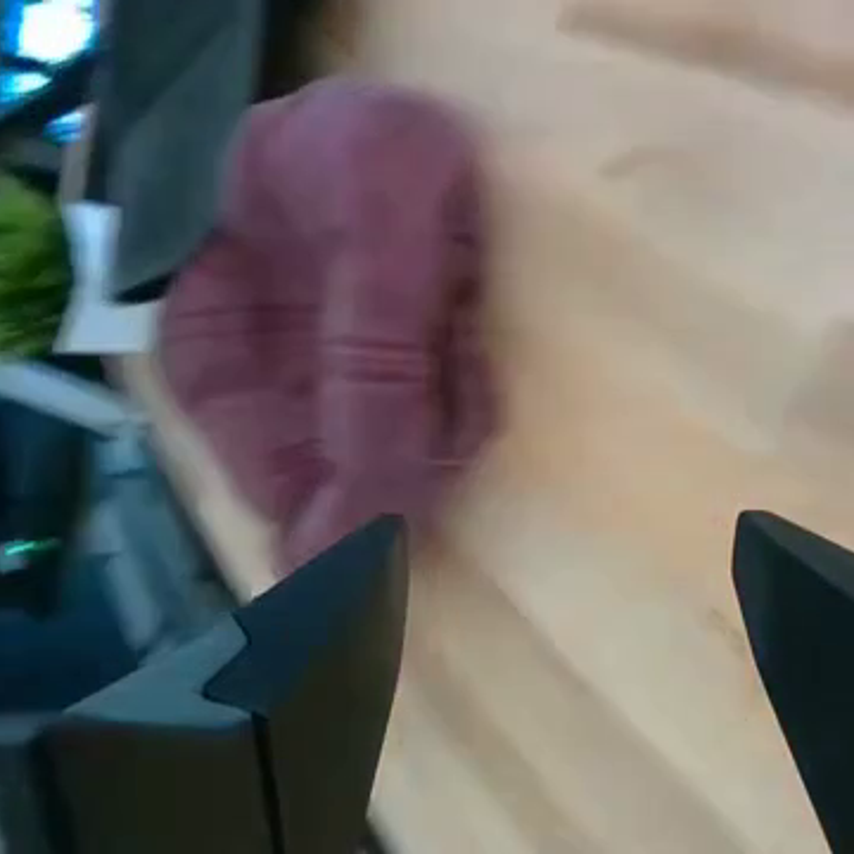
**Question:** How much left-right adjustment before the fingers are lined up with the maroon hat at column 352, row 309?
**Answer:** 6.1 centimetres to the left

**Question:** In gripper-forward terms, how far away is the maroon hat at column 352, row 309 from the tips?
**Answer:** 14.0 centimetres

